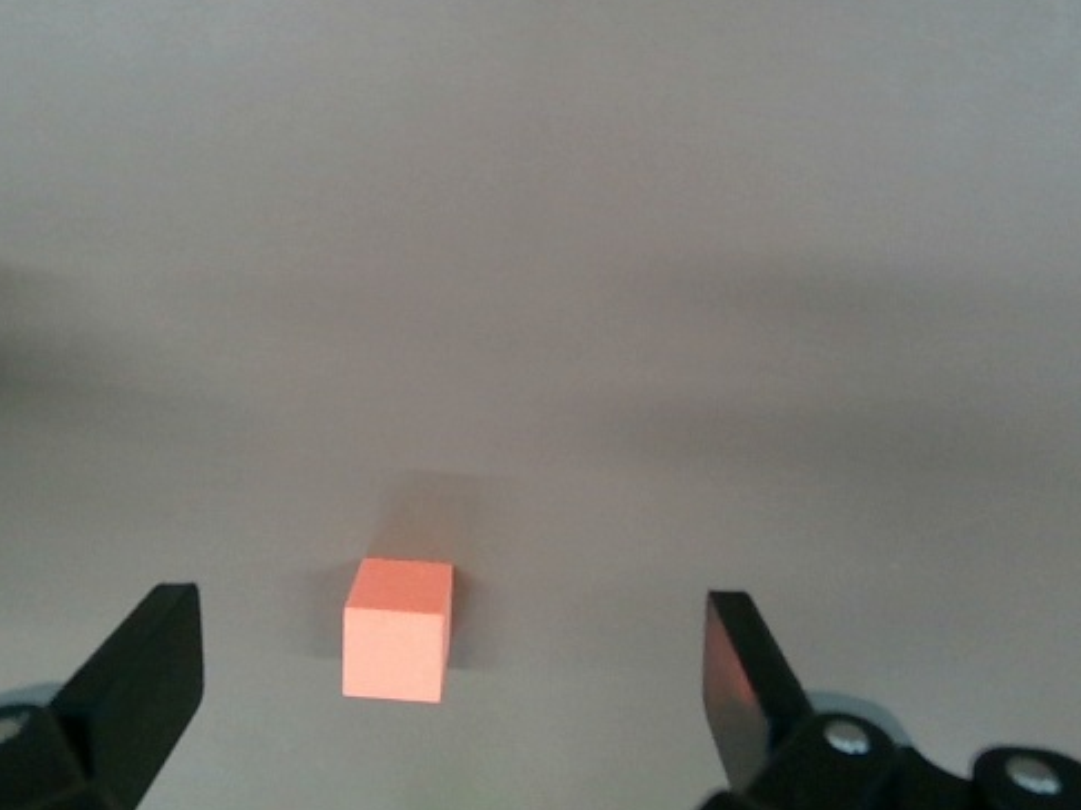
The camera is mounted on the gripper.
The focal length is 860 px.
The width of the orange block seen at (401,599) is 6 centimetres.
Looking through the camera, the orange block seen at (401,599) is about 53 centimetres away.
